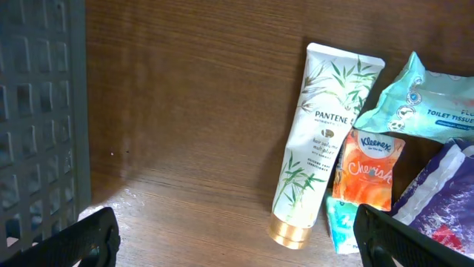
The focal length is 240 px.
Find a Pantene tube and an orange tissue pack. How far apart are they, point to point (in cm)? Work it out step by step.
Pantene tube: at (341, 71), depth ≈ 23.4 cm
Orange tissue pack: at (371, 151), depth ≈ 24.0 cm
Difference across the image ≈ 8.5 cm
Depth difference = 24.0 - 23.4 = 0.6 cm
Straight-line distance = √(difference across the image² + depth difference²) = √(8.5² + 0.6²) = 8.5 cm
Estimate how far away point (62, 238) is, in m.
0.068
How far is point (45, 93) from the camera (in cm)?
21.9
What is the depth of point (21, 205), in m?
0.207
